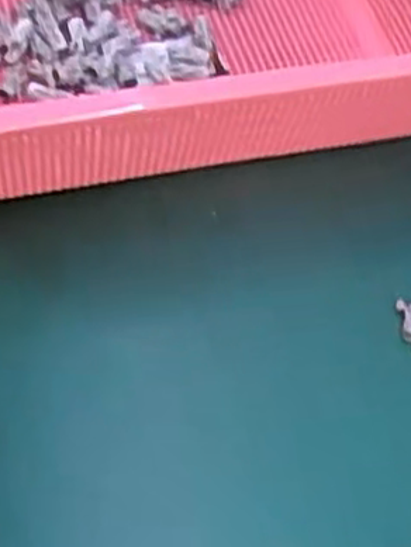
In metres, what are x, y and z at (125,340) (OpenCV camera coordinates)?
(-0.036, 0.030, 0.426)

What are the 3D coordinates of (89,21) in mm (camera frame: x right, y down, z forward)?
(-59, -127, 482)

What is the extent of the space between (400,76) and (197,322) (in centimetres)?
13.8

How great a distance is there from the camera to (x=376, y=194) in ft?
1.505

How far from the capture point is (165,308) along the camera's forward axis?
1.417ft

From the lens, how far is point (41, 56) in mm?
469

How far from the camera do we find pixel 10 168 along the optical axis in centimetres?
39.0

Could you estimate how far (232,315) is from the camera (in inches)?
16.79

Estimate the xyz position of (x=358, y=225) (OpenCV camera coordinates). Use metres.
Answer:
(0.072, -0.023, 0.448)

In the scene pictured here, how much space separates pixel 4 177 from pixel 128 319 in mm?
85

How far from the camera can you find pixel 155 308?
43.1 centimetres

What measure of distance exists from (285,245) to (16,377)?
0.136 m

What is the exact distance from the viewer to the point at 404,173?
0.466 m

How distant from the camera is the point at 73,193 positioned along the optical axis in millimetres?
433

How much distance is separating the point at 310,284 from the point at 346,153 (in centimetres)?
7.9

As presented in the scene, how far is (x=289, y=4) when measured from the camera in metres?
0.518
